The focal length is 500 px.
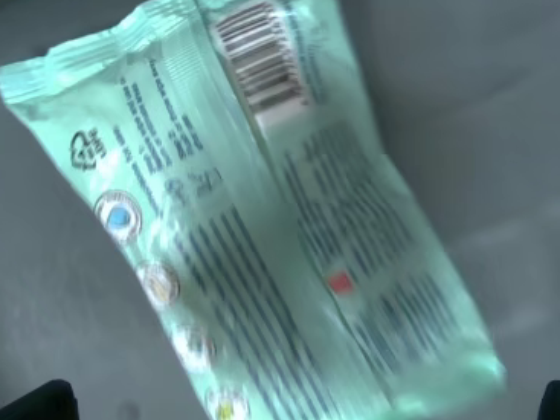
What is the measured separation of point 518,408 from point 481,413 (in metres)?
0.01

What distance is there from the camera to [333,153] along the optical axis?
4.80 inches

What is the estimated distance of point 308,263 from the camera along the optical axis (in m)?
0.12

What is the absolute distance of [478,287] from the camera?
0.475 ft

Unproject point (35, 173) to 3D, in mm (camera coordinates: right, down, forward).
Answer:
(-67, -10, 140)

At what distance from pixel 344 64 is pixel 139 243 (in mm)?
66

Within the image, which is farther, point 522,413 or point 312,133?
point 522,413

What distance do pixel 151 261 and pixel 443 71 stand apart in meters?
0.09

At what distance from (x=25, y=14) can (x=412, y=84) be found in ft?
0.33

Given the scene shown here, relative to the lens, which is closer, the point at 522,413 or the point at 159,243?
the point at 159,243

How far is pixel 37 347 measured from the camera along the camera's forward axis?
0.485 ft

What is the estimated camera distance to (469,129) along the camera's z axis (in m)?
0.14

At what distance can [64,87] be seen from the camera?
4.93 inches

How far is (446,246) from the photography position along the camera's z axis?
0.14 metres

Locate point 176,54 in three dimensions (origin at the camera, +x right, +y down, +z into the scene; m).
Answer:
(-0.024, -0.036, 0.119)

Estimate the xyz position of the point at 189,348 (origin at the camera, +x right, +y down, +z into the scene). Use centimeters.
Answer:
(-2.3, 3.6, 12.6)

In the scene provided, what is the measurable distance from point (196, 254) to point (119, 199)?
0.02 meters

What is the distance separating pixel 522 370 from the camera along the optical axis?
147 mm

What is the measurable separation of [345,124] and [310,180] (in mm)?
17

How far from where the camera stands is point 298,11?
0.12 metres
